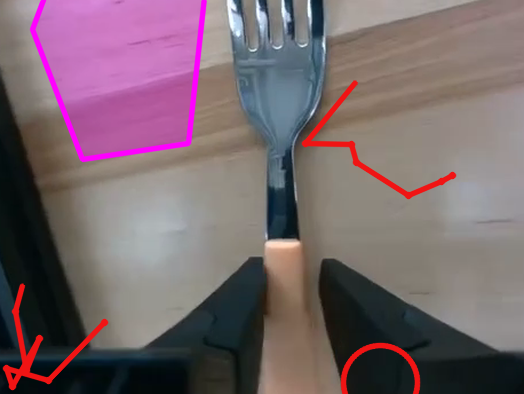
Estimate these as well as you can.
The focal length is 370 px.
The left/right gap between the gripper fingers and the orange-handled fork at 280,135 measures 0.5 cm to the left.
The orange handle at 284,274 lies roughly 1.4 cm from the fingertips.
